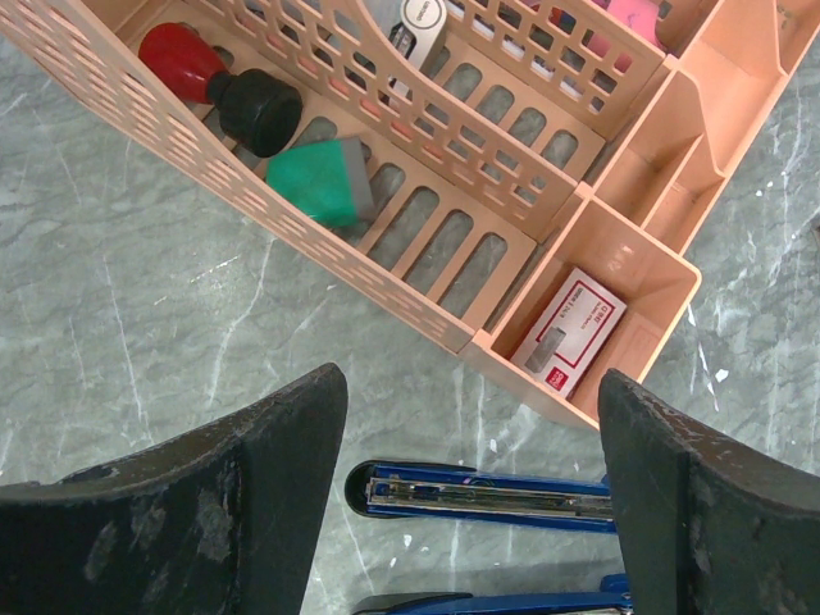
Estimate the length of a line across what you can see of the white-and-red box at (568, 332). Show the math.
Actual span ≈ 3.7 cm
Edges: (542, 314), (597, 352)
Apparent span = √((597 - 542)² + (352 - 314)²) = 67 px
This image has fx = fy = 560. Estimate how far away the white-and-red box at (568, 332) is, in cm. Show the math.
Distance from the camera = focal length × actual span / apparent span = 560 × 3.7 / 67 = 30.9 cm
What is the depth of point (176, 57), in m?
0.280
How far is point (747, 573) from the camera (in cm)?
6.3
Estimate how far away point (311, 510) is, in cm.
12.1
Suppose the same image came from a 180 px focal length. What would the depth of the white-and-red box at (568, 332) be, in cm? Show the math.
Distance from the camera = focal length × actual span / apparent span = 180 × 3.7 / 67 = 9.9 cm
